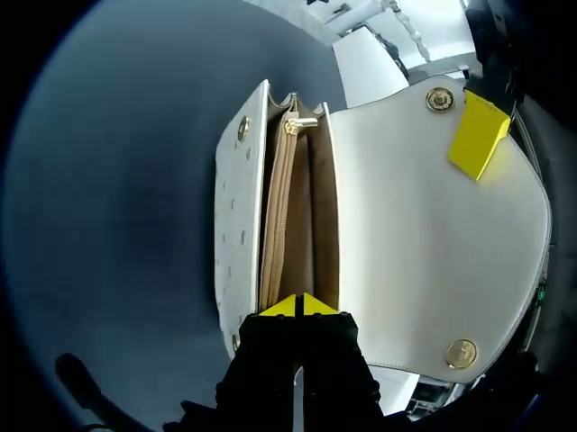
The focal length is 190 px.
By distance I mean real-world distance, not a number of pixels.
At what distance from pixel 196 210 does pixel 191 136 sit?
0.276ft

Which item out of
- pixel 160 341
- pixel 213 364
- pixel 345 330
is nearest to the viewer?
pixel 345 330

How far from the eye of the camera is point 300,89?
294mm

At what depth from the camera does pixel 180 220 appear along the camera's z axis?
164 mm

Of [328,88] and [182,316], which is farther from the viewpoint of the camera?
[328,88]

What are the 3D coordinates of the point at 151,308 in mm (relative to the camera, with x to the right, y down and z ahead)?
(-144, 82, 132)

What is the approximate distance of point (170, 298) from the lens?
149mm

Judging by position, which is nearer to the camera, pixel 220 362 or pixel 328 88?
pixel 220 362

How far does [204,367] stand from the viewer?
155 mm

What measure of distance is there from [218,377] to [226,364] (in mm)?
25

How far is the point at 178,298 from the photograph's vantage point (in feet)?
0.51

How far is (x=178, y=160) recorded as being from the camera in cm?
16.3

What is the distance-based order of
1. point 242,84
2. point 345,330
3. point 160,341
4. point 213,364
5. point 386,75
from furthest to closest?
point 386,75, point 242,84, point 213,364, point 160,341, point 345,330

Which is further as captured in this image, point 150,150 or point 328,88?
point 328,88

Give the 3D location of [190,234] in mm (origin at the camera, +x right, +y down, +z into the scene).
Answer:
(-108, 10, 171)

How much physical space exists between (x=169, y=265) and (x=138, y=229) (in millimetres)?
48

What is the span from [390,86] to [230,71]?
1.104 ft

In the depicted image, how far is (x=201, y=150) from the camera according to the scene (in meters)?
0.18

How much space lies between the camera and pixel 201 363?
15.5 cm

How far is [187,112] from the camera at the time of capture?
166 mm

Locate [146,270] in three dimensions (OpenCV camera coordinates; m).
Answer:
(-0.144, 0.044, 0.136)

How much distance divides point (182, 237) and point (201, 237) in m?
0.02

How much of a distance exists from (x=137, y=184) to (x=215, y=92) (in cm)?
15.2
